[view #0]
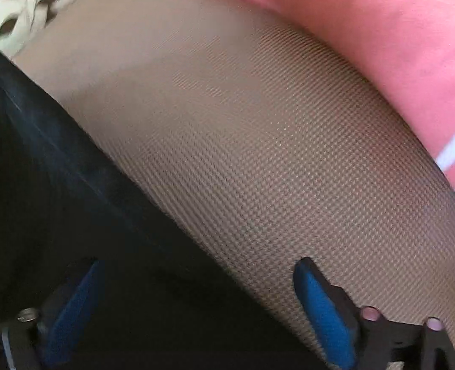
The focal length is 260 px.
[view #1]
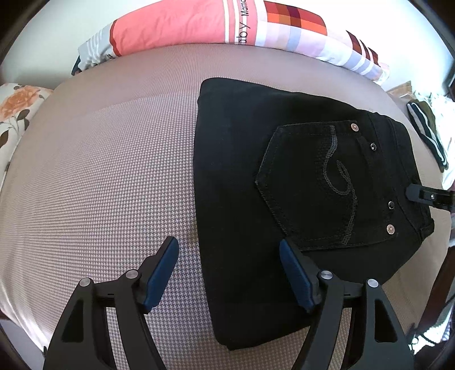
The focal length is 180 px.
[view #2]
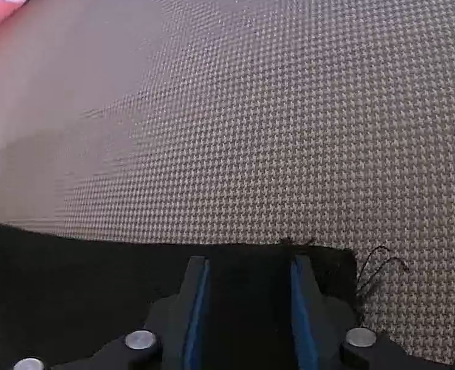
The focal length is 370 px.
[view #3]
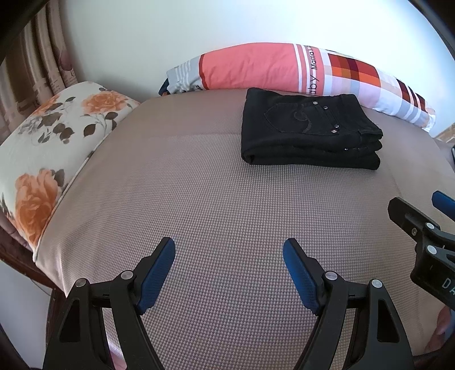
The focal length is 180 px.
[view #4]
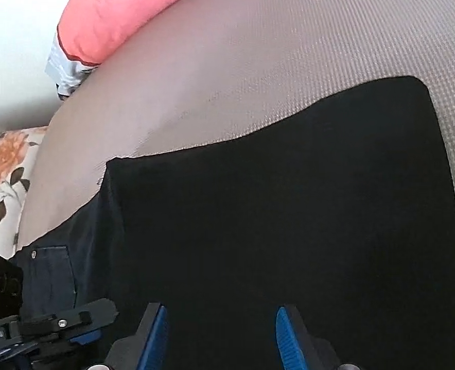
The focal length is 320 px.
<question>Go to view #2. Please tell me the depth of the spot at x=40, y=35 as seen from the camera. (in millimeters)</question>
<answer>336</answer>
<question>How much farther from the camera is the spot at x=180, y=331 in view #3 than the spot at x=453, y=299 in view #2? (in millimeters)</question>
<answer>53</answer>
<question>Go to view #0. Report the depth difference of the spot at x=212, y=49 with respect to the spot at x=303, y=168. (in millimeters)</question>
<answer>38</answer>
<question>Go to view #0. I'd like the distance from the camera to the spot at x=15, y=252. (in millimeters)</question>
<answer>134</answer>
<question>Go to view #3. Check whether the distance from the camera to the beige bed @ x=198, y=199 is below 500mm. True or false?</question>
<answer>True</answer>
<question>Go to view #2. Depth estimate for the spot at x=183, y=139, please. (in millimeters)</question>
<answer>152</answer>
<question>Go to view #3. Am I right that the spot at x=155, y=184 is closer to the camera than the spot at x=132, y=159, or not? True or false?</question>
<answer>True</answer>
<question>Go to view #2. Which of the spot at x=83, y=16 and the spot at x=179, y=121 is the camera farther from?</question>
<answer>spot at x=83, y=16</answer>
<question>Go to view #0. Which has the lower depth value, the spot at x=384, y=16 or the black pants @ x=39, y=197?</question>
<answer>spot at x=384, y=16</answer>
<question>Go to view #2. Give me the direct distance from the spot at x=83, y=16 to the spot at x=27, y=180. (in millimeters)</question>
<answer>141</answer>
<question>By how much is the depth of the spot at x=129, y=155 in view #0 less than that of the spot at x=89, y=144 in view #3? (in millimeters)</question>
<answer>196</answer>
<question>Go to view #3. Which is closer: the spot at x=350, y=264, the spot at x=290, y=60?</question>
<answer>spot at x=350, y=264</answer>
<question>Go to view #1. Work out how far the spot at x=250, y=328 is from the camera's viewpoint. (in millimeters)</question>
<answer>102</answer>
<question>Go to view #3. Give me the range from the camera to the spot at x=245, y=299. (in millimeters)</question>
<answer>151</answer>
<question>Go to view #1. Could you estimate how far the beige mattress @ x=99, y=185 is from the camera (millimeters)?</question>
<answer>144</answer>
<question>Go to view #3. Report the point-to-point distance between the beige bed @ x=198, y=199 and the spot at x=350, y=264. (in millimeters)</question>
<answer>211</answer>
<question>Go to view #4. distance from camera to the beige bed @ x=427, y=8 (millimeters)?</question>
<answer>148</answer>
